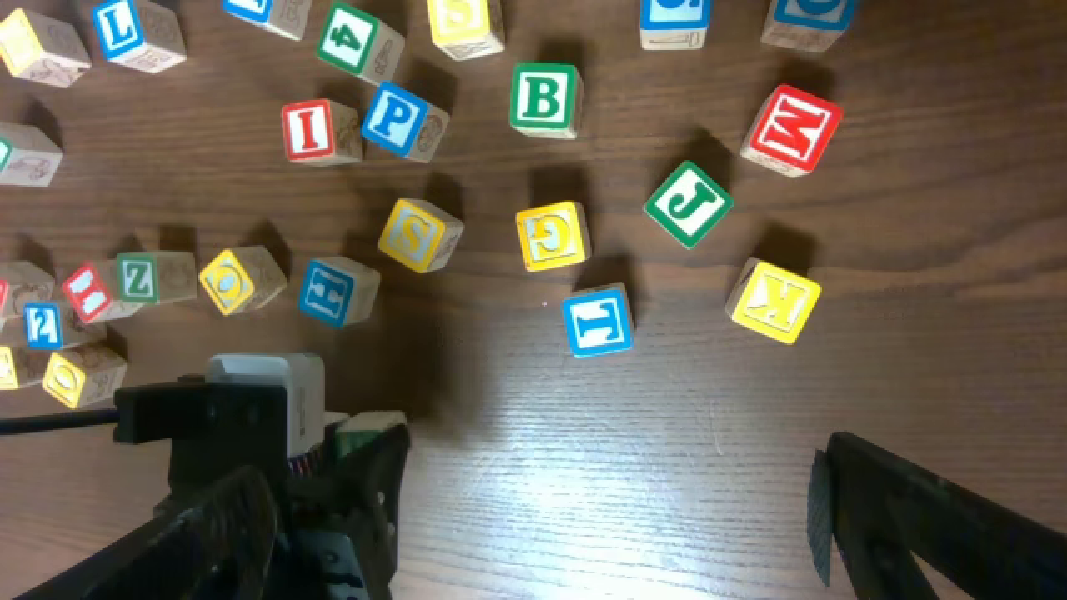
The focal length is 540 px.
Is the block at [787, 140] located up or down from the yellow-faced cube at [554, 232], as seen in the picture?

up

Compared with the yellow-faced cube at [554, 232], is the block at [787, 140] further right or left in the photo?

right

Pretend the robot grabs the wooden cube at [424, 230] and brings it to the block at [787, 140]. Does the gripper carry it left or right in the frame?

right

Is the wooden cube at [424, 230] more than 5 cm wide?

no

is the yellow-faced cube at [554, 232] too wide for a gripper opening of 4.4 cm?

no

